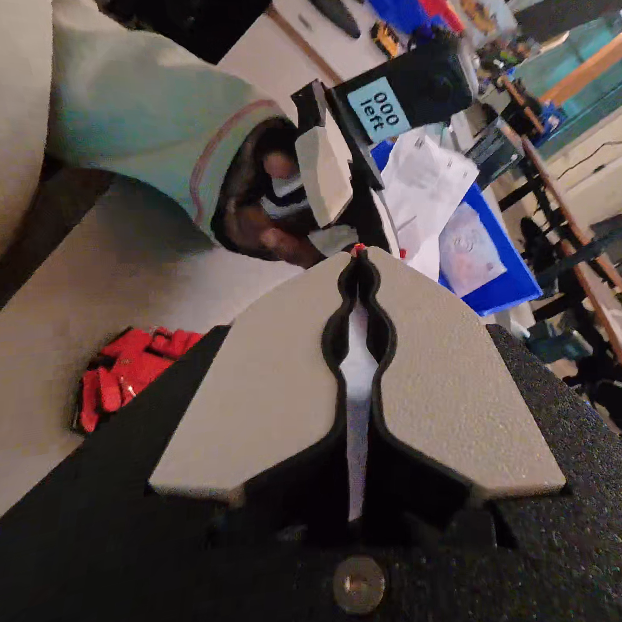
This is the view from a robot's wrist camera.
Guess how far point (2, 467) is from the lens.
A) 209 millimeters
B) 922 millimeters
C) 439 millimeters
A
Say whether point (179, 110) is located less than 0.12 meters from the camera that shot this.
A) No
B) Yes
A
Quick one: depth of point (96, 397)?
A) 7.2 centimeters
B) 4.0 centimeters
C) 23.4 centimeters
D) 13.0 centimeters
C
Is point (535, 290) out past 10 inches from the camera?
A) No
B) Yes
B
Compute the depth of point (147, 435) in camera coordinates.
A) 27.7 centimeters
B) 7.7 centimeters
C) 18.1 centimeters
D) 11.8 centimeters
B
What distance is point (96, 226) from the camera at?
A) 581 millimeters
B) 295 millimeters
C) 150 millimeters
B
